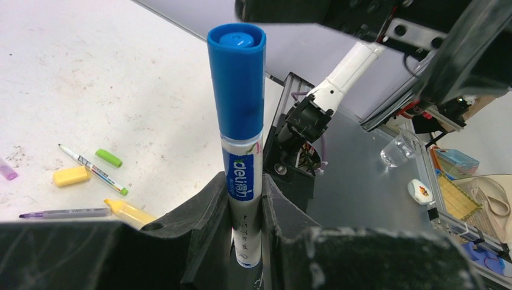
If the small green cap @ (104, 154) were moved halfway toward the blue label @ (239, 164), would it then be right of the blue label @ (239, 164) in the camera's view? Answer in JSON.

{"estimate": "no"}

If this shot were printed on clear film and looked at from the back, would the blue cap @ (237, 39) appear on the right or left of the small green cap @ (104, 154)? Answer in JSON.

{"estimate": "left"}

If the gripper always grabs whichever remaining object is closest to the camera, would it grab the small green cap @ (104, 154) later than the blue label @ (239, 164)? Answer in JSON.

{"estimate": "yes"}

